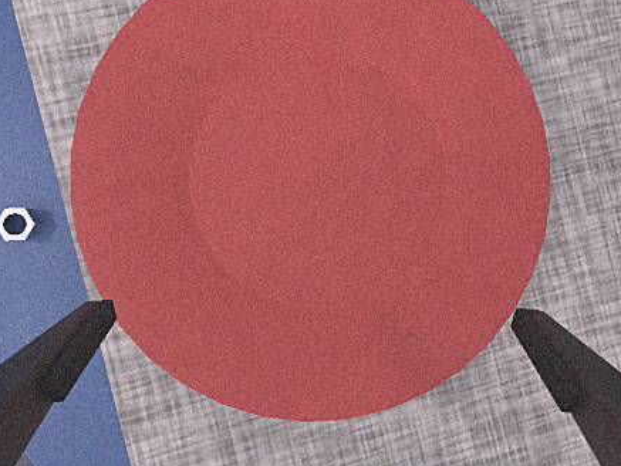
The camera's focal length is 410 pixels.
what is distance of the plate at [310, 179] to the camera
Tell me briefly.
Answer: Depth: 17.6cm.
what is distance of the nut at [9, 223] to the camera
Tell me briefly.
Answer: Depth: 16.9cm.
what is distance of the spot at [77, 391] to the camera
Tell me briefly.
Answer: Depth: 17.7cm.
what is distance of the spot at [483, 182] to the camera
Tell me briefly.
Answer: Depth: 17.8cm.
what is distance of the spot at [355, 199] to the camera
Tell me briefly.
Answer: Depth: 17.9cm.
